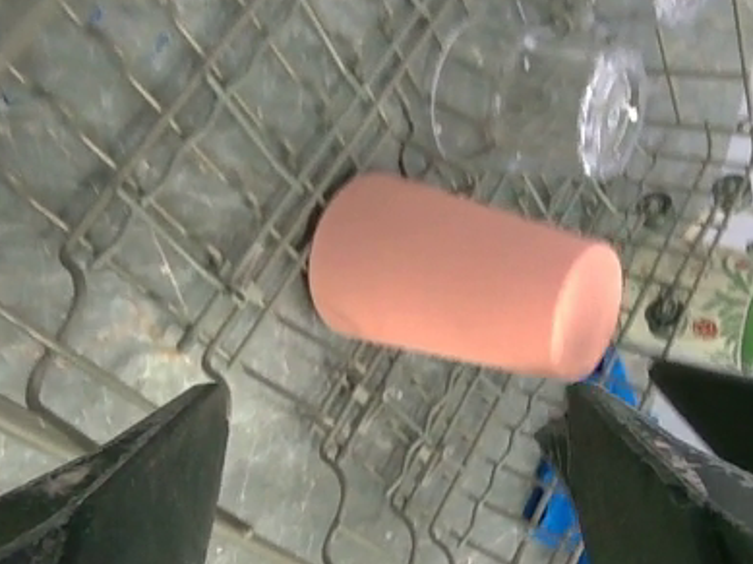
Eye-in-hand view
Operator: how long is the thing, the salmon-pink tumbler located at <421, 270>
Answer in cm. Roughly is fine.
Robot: about 14 centimetres
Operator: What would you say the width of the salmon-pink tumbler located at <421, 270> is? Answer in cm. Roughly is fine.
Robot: about 7 centimetres
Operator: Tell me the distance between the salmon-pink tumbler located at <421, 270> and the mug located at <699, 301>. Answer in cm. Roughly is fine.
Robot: about 39 centimetres
